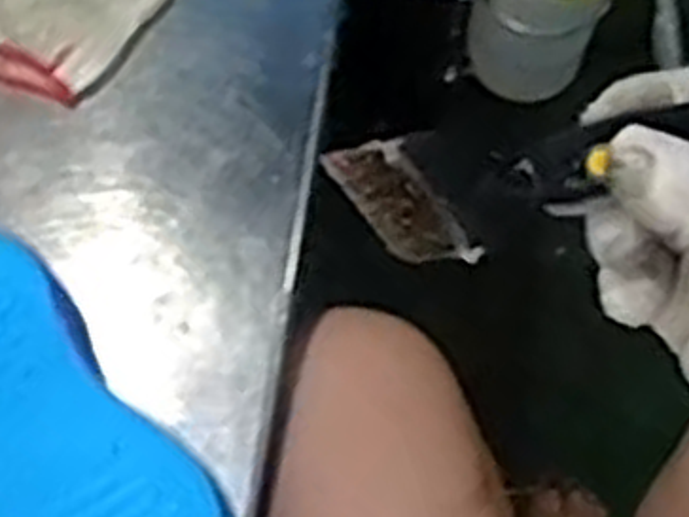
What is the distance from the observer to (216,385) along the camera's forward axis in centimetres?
60.3

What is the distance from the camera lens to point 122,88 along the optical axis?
0.655 m

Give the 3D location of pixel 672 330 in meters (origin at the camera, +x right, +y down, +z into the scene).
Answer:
(0.098, 0.022, 0.427)

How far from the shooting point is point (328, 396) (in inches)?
24.87

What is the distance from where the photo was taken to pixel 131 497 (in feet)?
1.591

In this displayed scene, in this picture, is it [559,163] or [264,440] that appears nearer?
[559,163]

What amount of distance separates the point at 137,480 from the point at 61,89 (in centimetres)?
22.6

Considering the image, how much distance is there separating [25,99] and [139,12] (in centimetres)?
6.7

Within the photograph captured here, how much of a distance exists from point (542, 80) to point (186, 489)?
42.5 cm

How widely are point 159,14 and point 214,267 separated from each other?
0.127 metres

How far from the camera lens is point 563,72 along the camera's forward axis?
0.817 m

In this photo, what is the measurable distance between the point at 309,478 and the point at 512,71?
1.009ft

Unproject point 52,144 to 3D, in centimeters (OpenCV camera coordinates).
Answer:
(-13.5, -5.2, 64.4)

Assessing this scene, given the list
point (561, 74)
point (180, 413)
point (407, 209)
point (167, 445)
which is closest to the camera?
point (407, 209)

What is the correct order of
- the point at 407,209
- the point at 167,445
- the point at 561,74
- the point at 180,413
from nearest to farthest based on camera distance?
the point at 407,209
the point at 167,445
the point at 180,413
the point at 561,74

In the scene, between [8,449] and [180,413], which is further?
[180,413]

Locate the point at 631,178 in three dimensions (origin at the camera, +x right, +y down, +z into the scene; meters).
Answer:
(0.073, -0.020, 0.365)

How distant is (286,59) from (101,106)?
0.296 feet

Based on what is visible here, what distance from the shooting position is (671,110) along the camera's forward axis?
0.384 m

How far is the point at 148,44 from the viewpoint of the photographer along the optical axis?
0.665m

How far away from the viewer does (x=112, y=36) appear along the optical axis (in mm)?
646

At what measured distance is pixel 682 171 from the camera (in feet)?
1.192

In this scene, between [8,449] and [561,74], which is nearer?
[8,449]
